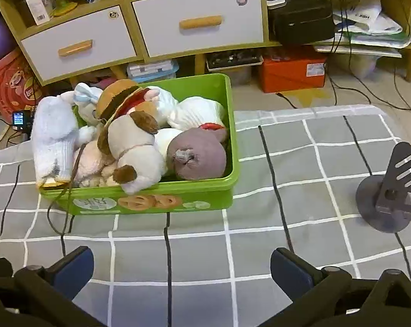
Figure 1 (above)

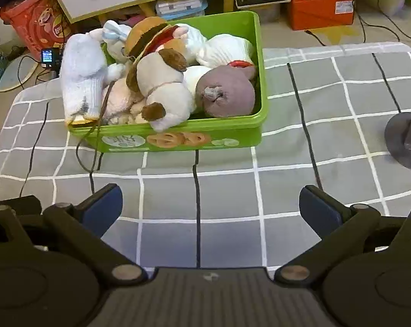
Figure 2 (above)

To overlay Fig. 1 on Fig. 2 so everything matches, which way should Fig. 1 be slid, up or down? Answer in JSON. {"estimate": "up"}
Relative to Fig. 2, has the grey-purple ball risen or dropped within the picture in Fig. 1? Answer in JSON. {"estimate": "dropped"}
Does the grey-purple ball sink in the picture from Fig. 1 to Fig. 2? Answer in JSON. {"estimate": "no"}
